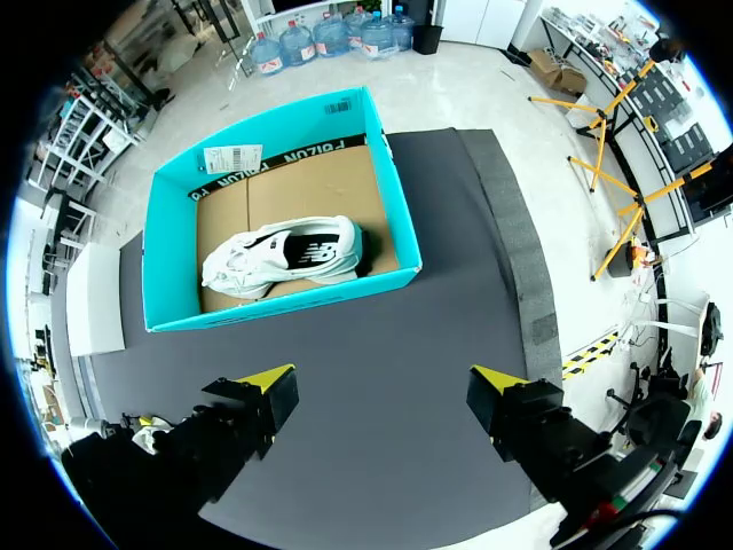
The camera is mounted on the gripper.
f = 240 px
Question: With pixel column 503, row 155 as zero, what's the depth of pixel column 561, row 229?
Options: 1365 mm | 793 mm
Answer: 793 mm

Question: What is the depth value of pixel column 284, row 123?
Options: 139 mm | 294 mm
Answer: 294 mm

Question: How far is pixel column 481, row 225 located from pixel column 561, row 229?
Options: 1287 mm | 430 mm | 620 mm | 893 mm
Answer: 1287 mm

Question: Distance from camera to pixel column 481, row 225: does it exceed 200 mm?
Options: No | Yes
Answer: Yes

Question: i need the depth for pixel column 518, row 156
Options: 1279 mm | 847 mm | 560 mm
Answer: 1279 mm

Question: How far off is pixel column 504, row 124 from whoever took this picture?
Options: 3022 mm | 1316 mm | 1994 mm
Answer: 1316 mm

Question: What's the range from the camera to pixel column 512, row 171?
Options: 416 mm | 641 mm
Answer: 416 mm

Question: Measure how far pixel column 503, row 155 and pixel column 504, row 124 are from each other.
Options: 1400 mm | 726 mm
Answer: 1400 mm

